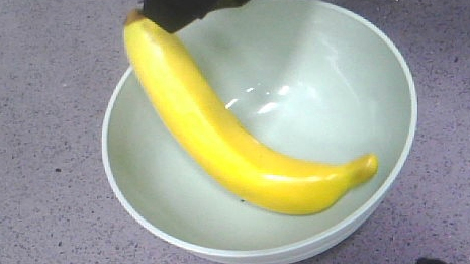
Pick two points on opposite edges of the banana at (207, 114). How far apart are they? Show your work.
Actual size: about 15.8 cm
Endpoints: (134, 70), (341, 196)
Apparent size = sqrt((341 - 134)^2 + (196 - 70)^2) = 242 px
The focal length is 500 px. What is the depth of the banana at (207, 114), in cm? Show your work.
Distance from the camera = focal length * actual size / apparent size = 500 * 15.8 / 242 = 32.6 cm
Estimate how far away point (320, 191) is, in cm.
32.0
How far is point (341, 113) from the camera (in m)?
0.378
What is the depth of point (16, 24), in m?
0.506
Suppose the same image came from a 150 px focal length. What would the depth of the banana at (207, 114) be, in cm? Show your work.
Distance from the camera = focal length * actual size / apparent size = 150 * 15.8 / 242 = 9.8 cm
